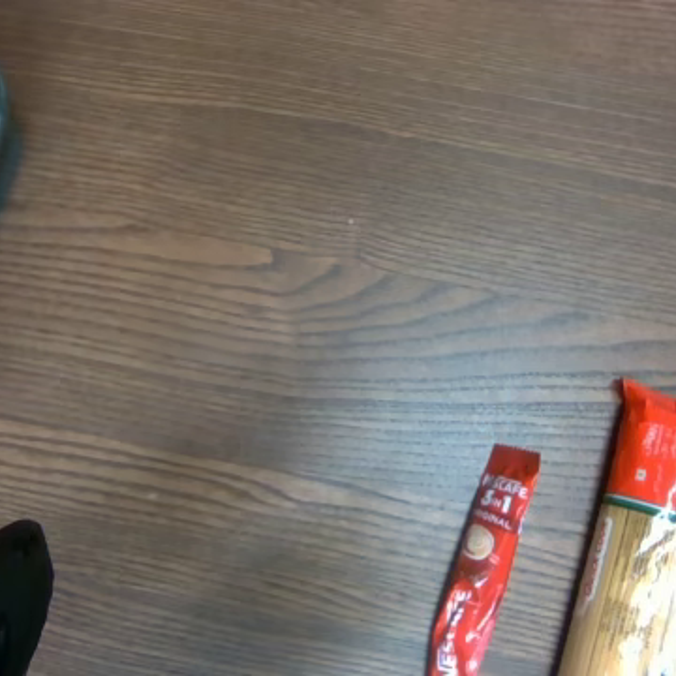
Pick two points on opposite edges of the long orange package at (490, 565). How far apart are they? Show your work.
Real size ≈ 2.7 cm
Edge pixels: (458, 556), (510, 572)
Apparent size = √((510 - 458)² + (572 - 556)²) = 54 px
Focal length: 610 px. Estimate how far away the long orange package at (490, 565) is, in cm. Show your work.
Distance = focal length · real size / apparent size = 610 · 2.7 / 54 = 30.5 cm
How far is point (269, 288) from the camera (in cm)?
34.9
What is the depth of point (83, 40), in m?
0.377
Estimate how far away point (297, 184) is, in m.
0.364
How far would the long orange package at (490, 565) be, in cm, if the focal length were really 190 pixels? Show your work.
Distance = focal length · real size / apparent size = 190 · 2.7 / 54 = 9.5 cm
